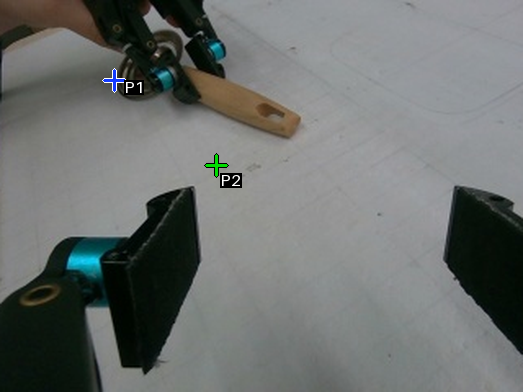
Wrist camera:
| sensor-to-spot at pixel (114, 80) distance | 13.8 inches |
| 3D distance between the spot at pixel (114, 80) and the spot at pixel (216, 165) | 7.3 inches |
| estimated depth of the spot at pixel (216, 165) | 9.1 inches |
